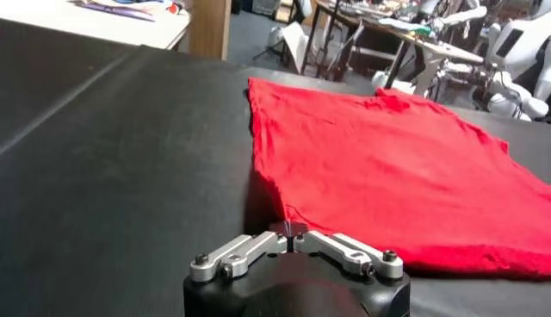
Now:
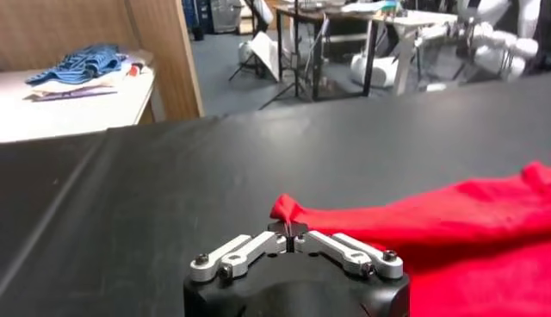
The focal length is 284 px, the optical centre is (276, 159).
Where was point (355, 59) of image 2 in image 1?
[378, 74]
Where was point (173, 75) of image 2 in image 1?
[207, 27]
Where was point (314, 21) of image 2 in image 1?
[350, 24]
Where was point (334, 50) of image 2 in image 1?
[360, 62]
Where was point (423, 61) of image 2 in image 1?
[440, 97]
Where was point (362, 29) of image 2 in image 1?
[392, 51]
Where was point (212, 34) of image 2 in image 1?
[248, 12]
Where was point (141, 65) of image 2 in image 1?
[181, 7]
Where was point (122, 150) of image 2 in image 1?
[151, 63]
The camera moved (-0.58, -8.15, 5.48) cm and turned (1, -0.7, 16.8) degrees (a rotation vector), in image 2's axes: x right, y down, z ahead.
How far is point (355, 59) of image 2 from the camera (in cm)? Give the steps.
Same point in image 1: (378, 74)
Lens distortion: small
Corrected for the turn = (378, 74) rotated by (-1, 0.7, -16.8) degrees = (353, 53)
Shift in y = 53 − 59 = -6 px, too small to triangulate
Depth by eye ≈ 296.5 cm
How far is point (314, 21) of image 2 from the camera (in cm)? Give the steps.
Same point in image 1: (350, 24)
Lens distortion: small
Corrected for the turn = (350, 24) rotated by (-1, 0.7, -16.8) degrees = (312, 14)
Shift in y = 14 − 21 = -7 px, too small to triangulate
Depth by eye ≈ 205.5 cm
